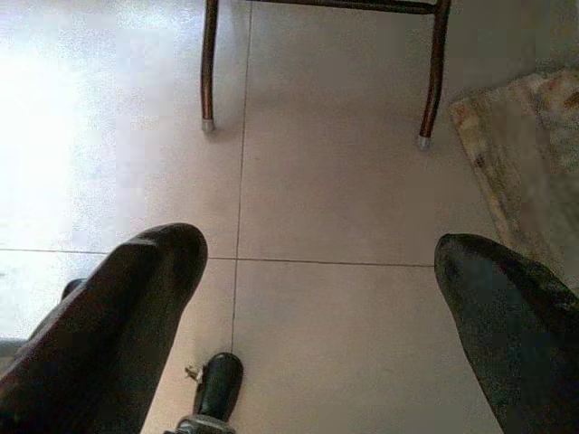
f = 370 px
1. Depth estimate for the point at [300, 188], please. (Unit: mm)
645 millimetres
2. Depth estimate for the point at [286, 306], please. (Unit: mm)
616 millimetres
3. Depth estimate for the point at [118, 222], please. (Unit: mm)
631 millimetres
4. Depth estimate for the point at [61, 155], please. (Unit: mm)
653 millimetres
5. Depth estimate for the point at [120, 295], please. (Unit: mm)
63 millimetres
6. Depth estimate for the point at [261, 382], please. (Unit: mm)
597 millimetres
